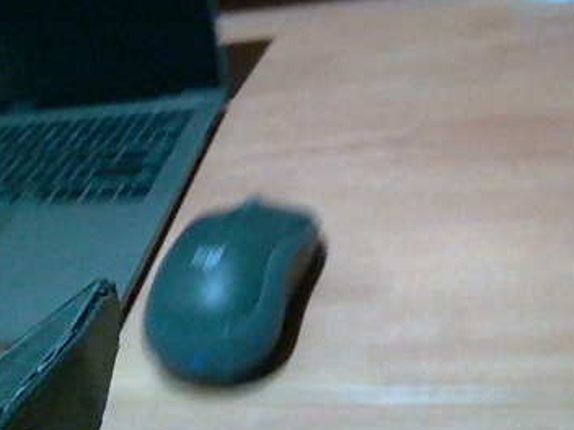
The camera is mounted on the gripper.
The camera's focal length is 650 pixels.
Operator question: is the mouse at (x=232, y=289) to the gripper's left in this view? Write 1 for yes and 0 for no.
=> 1
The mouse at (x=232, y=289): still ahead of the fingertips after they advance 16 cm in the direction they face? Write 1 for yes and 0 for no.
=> 0
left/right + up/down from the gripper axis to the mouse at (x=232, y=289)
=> left by 4.3 cm and down by 9.5 cm
